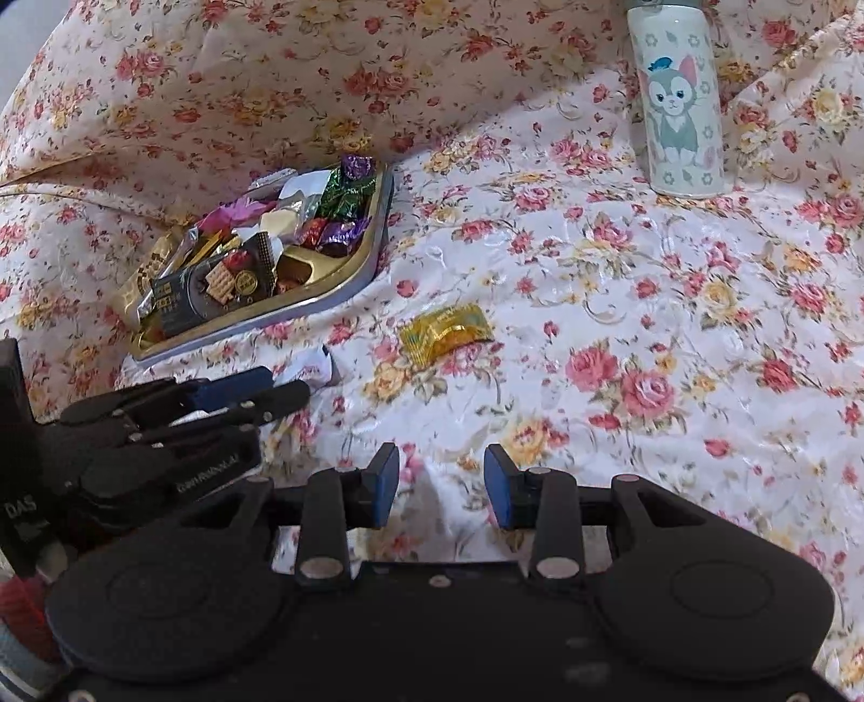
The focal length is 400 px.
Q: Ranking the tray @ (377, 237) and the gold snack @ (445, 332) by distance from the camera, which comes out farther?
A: As for the tray @ (377, 237) and the gold snack @ (445, 332), the farther away is the tray.
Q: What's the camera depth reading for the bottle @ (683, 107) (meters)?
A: The bottle @ (683, 107) has a depth from the camera of 0.21 metres.
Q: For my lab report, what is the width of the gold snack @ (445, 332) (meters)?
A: The real-world width of the gold snack @ (445, 332) is close to 0.03 metres.
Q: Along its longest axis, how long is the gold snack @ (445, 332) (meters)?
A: From one end to the other, the gold snack @ (445, 332) is roughly 0.06 metres.
